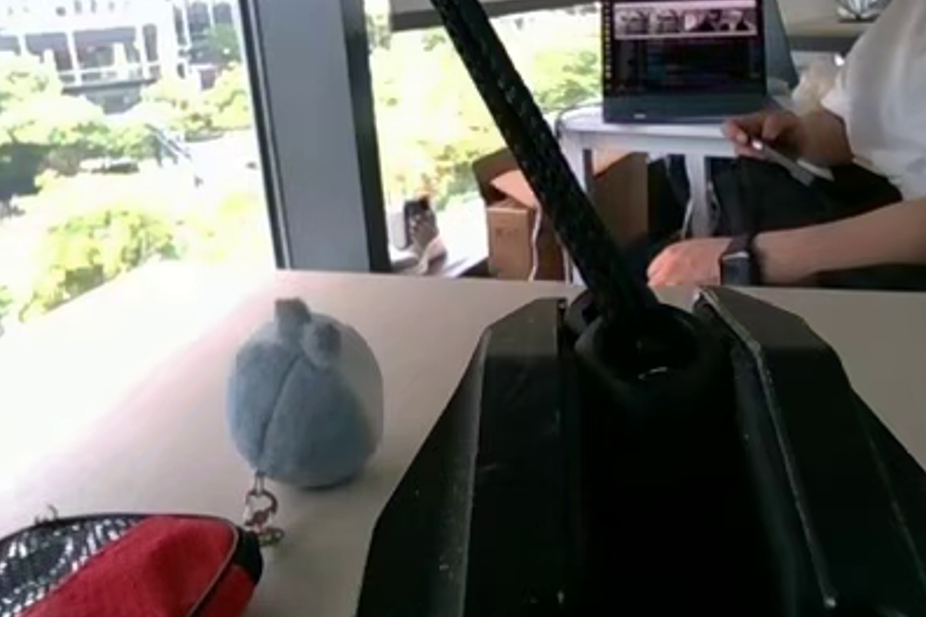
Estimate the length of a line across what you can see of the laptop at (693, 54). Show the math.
Real span ≈ 21.6 cm
Edges: (605, 57), (766, 52)
Apparent span = sqrt((766 - 605)^2 + (57 - 52)^2) = 161 px
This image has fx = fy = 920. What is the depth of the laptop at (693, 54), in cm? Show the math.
Depth = focal length * real span / apparent span = 920 * 21.6 / 161 = 123.4 cm
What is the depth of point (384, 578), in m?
0.062
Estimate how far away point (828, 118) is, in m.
1.037
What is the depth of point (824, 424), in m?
0.068
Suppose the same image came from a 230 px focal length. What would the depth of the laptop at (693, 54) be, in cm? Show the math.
Depth = focal length * real span / apparent span = 230 * 21.6 / 161 = 30.9 cm
